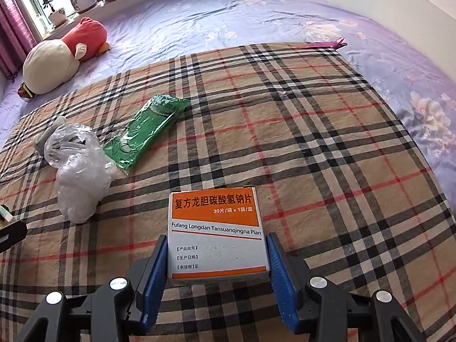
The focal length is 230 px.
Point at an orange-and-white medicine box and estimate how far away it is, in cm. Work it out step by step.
Location: (215, 236)
Edges: (167, 238), (262, 231)
Apparent span = √((262 - 167)² + (238 - 231)²) = 95 px
Actual span ≈ 4.8 cm
Distance from the camera = focal length × actual span / apparent span = 230 × 4.8 / 95 = 11.6 cm
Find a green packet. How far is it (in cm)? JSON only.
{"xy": [125, 148], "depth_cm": 19.0}
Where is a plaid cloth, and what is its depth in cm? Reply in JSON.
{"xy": [286, 121], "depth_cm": 19.0}
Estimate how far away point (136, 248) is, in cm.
14.4
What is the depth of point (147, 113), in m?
0.20
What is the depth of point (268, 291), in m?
0.12
